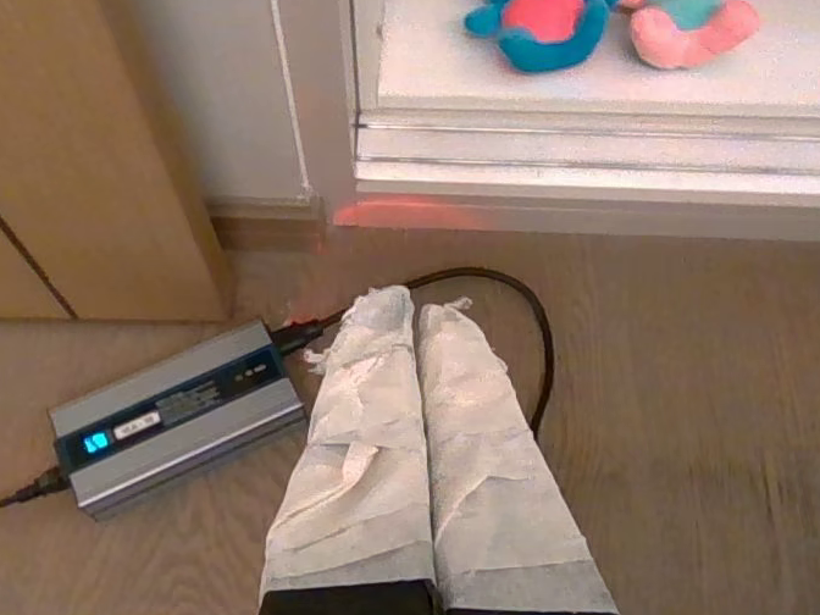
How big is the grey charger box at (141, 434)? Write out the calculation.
Actual span ≈ 22.5 cm
Opposite edges: (63, 471), (283, 368)
Apparent span = √((283 - 63)² + (471 - 368)²) = 243 px
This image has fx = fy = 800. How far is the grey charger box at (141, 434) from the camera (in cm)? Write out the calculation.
Distance = focal length · actual span / apparent span = 800 · 22.5 / 243 = 74.1 cm
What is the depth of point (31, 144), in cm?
56.9
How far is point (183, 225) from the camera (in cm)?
66.3
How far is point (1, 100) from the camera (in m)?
0.53
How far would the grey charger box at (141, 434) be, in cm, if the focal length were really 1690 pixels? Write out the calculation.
Distance = focal length · actual span / apparent span = 1690 · 22.5 / 243 = 156.5 cm
